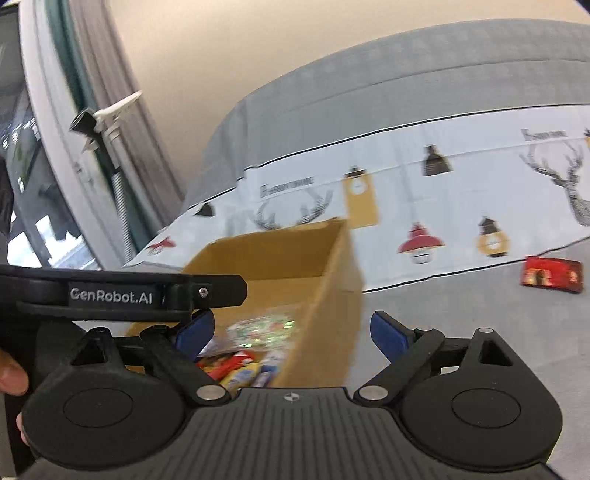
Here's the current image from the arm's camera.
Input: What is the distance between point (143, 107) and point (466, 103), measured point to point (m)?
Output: Estimated: 1.198 metres.
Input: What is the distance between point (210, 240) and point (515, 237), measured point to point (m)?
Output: Estimated: 0.617 metres.
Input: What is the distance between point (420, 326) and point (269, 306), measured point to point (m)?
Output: Estimated: 0.253 metres.
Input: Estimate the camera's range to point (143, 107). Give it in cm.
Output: 96.1 centimetres or so.
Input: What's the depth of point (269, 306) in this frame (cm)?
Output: That's 46.9 centimetres.
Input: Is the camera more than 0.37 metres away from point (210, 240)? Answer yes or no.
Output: Yes.
